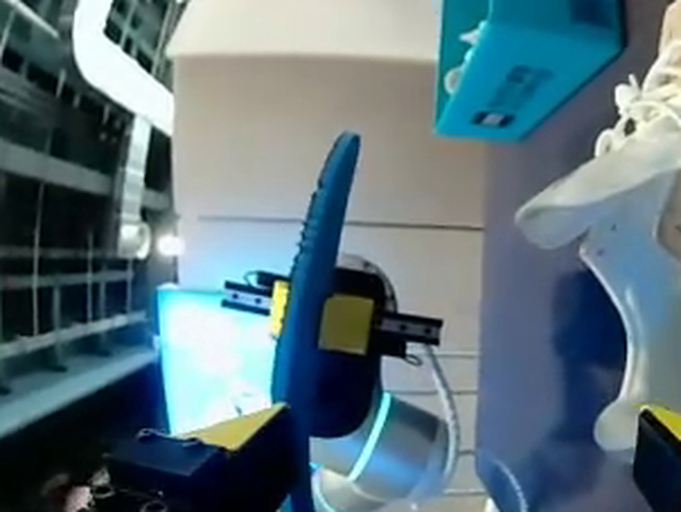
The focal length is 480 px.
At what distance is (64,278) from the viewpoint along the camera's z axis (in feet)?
20.575

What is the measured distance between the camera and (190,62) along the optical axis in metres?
1.748

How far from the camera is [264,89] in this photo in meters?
1.788

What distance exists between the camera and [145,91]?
645.5cm

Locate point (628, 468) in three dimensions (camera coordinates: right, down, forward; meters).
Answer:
(0.246, 0.199, 0.341)

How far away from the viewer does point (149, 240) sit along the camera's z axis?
762.1 centimetres

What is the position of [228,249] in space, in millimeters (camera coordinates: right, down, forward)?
(-496, -27, 2060)

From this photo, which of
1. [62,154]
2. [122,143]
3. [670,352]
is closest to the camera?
[670,352]

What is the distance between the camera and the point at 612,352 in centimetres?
39.5

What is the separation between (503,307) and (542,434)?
0.884 ft

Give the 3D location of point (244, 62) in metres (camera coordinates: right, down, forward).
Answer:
(-0.408, -0.740, 1.737)

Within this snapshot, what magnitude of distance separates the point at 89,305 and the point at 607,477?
7901 millimetres

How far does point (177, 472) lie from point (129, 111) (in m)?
7.677

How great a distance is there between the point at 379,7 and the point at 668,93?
1827mm

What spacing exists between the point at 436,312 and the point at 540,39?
1.668 meters

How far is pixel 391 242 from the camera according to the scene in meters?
2.011

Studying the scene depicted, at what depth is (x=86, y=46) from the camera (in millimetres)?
5051

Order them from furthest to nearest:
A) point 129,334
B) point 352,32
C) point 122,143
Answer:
point 129,334, point 122,143, point 352,32

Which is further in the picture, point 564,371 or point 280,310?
point 564,371

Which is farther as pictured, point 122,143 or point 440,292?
point 122,143

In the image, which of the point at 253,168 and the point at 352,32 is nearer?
the point at 352,32

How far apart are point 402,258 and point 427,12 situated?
3.435 feet

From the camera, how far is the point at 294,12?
5.798ft
